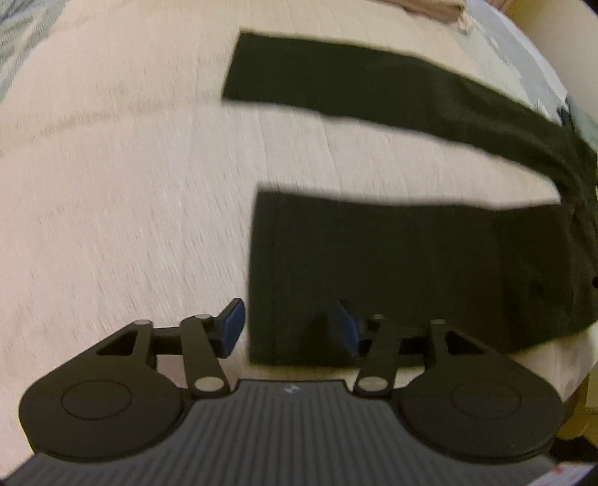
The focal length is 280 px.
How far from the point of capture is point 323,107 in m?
0.238

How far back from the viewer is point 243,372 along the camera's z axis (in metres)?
0.155

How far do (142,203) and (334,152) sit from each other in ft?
0.526

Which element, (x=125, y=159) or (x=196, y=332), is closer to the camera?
(x=196, y=332)

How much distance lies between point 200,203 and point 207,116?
0.295 feet

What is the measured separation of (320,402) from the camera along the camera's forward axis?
0.058 metres

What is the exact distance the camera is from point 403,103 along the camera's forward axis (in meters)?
0.262

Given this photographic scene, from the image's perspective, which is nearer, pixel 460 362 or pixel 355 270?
pixel 460 362

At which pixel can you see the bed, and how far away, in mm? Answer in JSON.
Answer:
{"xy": [112, 187], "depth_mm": 184}

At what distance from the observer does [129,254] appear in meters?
0.172

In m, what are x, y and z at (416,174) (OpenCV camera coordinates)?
(0.108, -0.069, 0.233)

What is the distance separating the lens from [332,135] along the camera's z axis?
0.229m

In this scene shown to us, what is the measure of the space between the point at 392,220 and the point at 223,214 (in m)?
0.126

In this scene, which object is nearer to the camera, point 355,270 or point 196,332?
point 196,332

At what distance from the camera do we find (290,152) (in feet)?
0.710

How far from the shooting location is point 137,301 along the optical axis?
162 millimetres

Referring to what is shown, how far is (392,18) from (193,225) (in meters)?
0.503

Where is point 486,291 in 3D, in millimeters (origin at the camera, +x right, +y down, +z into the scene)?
(165, 37, 205)
